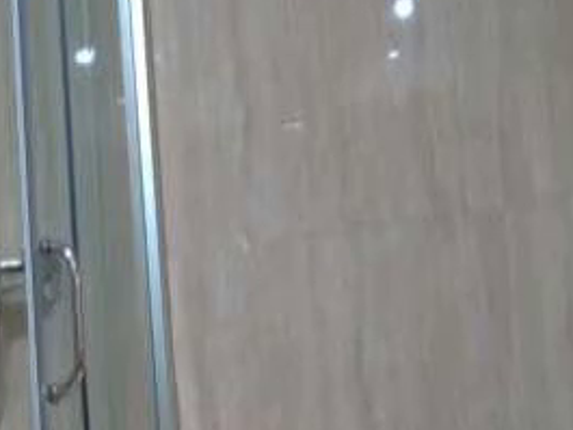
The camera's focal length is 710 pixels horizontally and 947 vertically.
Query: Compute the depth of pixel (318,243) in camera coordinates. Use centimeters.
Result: 131.9
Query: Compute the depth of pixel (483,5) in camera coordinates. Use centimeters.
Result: 134.1
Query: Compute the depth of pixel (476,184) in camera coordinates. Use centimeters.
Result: 130.8
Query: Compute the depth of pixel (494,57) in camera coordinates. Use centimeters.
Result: 133.0
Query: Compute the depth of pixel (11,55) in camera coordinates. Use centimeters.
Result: 139.0
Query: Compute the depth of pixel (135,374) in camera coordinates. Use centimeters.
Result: 130.3
